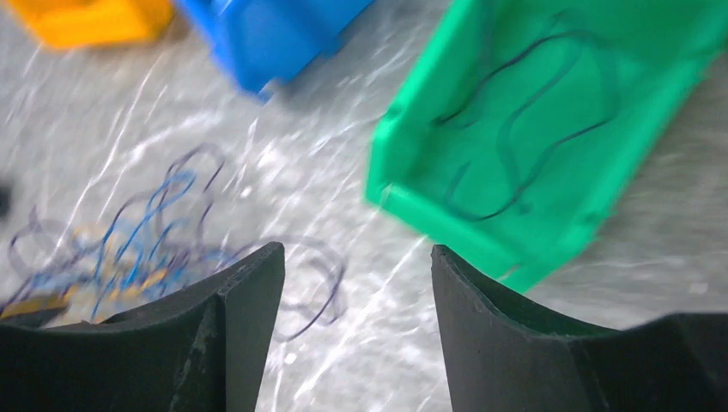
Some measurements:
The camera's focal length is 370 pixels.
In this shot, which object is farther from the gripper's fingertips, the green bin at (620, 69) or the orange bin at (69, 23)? orange bin
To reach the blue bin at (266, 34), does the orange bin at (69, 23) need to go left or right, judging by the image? right
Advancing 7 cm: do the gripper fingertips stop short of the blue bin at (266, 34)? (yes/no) yes
